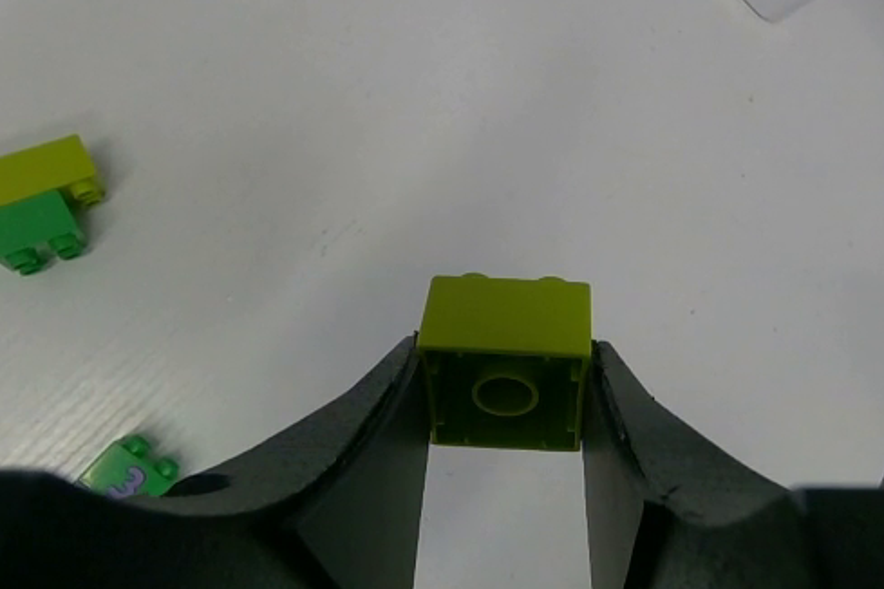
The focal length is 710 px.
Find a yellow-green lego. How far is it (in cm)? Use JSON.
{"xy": [505, 344], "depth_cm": 12.9}
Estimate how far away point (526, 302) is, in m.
0.136
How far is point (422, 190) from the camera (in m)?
0.386
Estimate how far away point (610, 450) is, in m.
0.096
